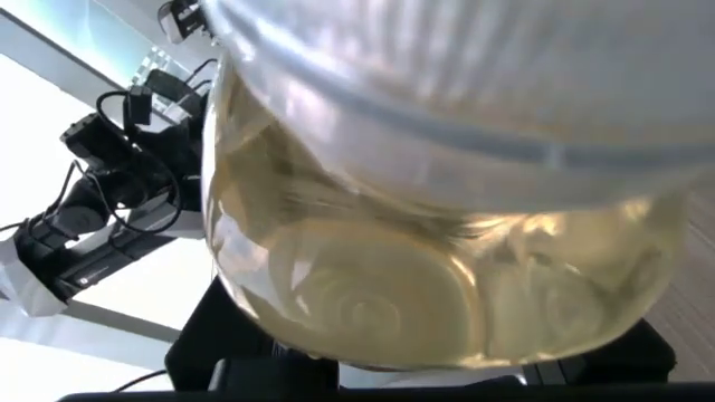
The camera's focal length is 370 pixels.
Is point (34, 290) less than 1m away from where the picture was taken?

yep

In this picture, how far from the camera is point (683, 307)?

around 32.5cm

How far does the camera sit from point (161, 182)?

around 48.2cm

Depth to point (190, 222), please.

around 50.1cm

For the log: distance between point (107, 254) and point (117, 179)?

around 12.8cm

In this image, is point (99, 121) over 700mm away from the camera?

nope

